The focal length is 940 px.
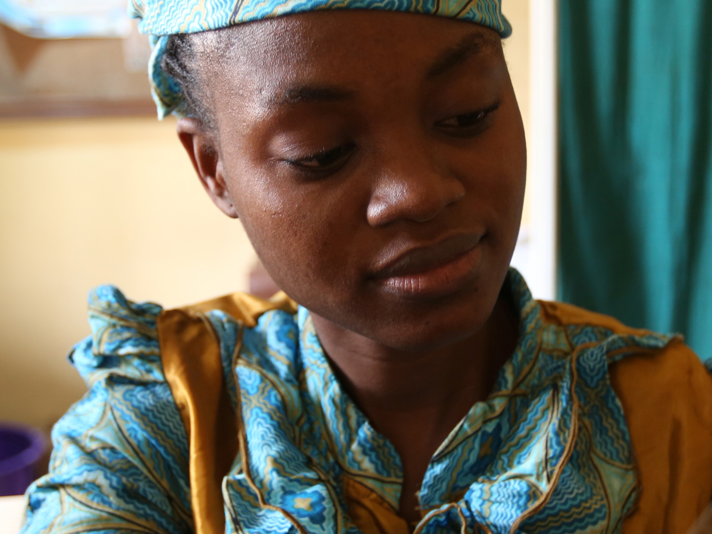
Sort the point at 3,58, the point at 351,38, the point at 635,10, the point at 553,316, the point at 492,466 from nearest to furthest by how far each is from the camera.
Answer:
the point at 351,38
the point at 492,466
the point at 553,316
the point at 635,10
the point at 3,58

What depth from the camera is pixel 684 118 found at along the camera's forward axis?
5.43 feet

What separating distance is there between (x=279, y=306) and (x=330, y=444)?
6.4 inches

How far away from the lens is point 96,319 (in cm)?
80

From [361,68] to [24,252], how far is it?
7.51 ft

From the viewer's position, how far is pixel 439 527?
679 millimetres

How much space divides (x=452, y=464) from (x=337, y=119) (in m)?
0.27

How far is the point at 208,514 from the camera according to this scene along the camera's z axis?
71cm

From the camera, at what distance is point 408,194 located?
591 millimetres

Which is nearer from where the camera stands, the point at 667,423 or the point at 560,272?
the point at 667,423

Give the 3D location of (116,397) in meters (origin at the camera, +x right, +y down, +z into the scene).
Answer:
(-0.19, 0.10, 0.75)

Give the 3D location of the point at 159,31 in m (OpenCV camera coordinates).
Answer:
(-0.14, -0.17, 0.68)

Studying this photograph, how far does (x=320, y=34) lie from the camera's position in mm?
597

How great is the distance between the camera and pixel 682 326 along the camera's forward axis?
1.73m

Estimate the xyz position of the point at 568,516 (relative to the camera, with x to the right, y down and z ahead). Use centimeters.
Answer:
(15, 18, 67)

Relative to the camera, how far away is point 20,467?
205cm

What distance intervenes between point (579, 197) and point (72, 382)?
5.53ft

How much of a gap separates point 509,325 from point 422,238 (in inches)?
9.2

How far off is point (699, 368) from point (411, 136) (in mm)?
340

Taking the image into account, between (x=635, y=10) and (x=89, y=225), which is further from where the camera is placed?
(x=89, y=225)

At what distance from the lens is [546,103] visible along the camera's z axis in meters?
1.64

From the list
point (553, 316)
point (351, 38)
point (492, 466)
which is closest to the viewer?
point (351, 38)

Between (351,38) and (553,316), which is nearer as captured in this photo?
(351,38)
